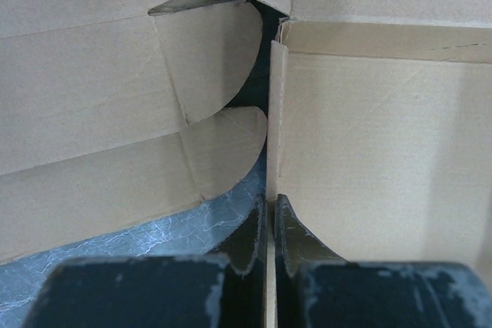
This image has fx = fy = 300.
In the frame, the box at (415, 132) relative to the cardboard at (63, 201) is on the right.
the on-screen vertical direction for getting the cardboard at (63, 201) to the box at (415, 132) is up
